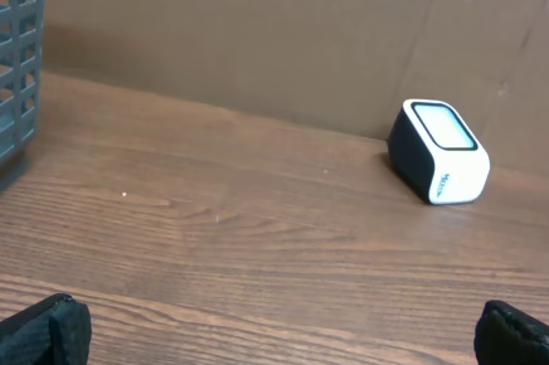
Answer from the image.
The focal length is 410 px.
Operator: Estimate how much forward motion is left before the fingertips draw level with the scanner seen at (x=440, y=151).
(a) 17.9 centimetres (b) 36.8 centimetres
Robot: (b)
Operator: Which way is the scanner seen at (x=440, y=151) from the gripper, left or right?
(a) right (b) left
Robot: (a)
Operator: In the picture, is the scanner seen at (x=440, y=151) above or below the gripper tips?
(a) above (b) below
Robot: (a)
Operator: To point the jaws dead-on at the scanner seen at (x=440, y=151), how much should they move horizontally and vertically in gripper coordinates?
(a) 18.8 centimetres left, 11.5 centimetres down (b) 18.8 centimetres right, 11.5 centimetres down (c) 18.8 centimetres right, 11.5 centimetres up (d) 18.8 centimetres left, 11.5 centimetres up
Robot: (b)
